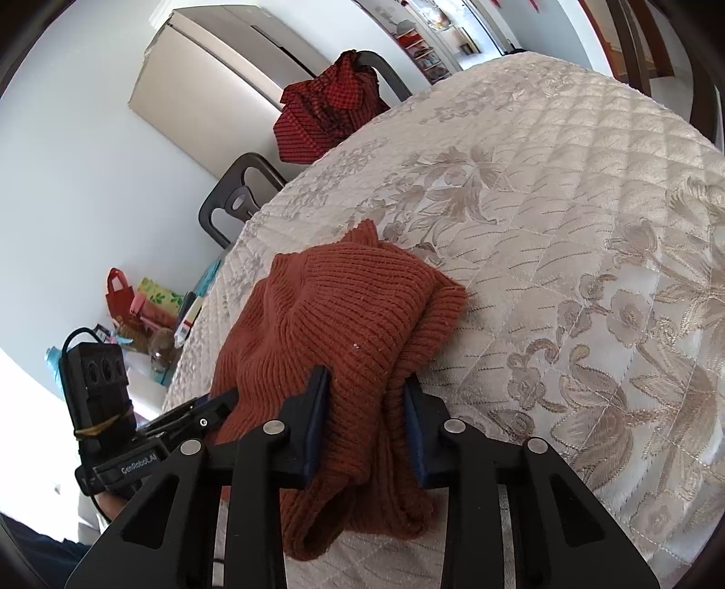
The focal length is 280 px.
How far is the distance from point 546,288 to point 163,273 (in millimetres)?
1204

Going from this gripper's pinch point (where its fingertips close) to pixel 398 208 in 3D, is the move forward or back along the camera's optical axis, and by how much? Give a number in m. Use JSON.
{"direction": "forward", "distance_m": 0.095}

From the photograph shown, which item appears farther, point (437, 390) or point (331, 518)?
point (437, 390)

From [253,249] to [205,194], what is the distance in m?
0.955

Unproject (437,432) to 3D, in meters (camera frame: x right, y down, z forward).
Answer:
(0.023, 0.037, 0.075)

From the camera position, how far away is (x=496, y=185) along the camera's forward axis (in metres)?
0.157

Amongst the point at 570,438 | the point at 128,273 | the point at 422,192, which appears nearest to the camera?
the point at 570,438

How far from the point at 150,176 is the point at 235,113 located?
0.491 m

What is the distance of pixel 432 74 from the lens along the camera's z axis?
2.110 metres

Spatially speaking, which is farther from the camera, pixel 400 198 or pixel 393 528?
pixel 400 198

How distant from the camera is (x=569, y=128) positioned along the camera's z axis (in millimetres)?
131

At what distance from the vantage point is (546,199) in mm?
125

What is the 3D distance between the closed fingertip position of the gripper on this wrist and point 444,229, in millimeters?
109

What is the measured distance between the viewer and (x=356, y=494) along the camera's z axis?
9.0 centimetres

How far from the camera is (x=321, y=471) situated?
3.33 inches

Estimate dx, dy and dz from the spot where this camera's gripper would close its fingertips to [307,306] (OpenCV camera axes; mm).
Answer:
(-29, -36, 18)

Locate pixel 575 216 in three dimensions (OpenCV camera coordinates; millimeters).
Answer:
(110, -46, 107)

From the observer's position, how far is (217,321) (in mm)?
429

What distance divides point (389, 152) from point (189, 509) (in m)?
0.372

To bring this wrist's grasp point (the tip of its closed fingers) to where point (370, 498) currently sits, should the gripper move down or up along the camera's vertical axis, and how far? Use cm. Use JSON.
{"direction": "down", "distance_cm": 3.6}

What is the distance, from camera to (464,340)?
0.397 feet

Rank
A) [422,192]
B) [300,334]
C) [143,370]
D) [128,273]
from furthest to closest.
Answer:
1. [128,273]
2. [143,370]
3. [422,192]
4. [300,334]

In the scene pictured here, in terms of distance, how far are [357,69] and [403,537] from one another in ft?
3.014

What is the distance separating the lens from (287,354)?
0.142 m

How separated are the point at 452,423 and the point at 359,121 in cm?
83.5

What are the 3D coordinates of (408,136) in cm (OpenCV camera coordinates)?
(6.2, -21.6, 30.7)

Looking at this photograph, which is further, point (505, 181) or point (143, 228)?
point (143, 228)
